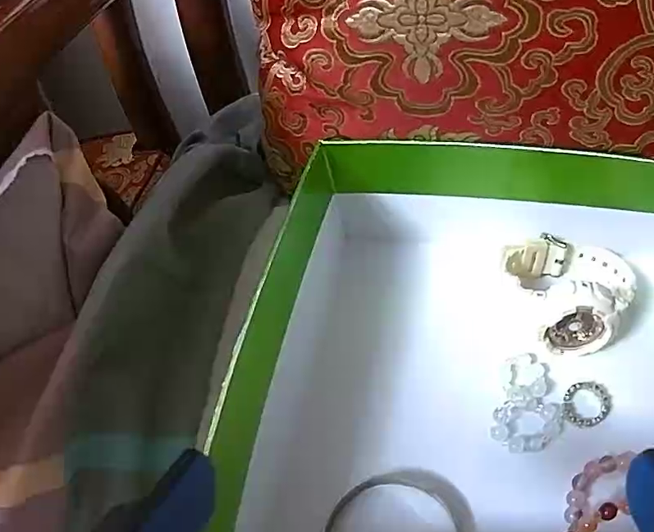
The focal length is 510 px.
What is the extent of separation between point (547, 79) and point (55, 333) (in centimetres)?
22.3

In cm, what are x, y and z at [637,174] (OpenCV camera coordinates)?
(14.3, -4.6, 20.1)

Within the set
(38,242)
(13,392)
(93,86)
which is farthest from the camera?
(93,86)

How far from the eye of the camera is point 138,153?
437mm

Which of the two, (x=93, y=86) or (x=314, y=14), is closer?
(x=314, y=14)

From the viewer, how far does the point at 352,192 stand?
0.263 metres

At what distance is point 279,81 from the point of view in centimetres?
24.5

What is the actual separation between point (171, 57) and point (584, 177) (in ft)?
1.089

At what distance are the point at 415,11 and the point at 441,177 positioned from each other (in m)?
0.088

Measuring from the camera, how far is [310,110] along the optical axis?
9.56 inches

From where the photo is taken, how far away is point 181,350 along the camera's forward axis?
241 millimetres

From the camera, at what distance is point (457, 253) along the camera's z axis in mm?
268

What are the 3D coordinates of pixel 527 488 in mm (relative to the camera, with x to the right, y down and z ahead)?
(82, 94, 185)

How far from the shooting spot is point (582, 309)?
19.4 cm

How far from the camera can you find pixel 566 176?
21.7cm

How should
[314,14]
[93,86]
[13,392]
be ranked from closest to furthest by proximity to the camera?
[13,392], [314,14], [93,86]

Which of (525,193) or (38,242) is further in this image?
(525,193)

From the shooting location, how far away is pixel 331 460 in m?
0.214

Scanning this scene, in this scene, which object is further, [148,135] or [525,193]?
[148,135]

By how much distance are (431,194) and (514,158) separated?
4.8cm

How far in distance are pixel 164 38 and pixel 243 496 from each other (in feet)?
1.149

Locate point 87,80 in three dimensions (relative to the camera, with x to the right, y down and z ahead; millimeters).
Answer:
(-225, -169, 404)

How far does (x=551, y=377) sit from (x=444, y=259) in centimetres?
8.7
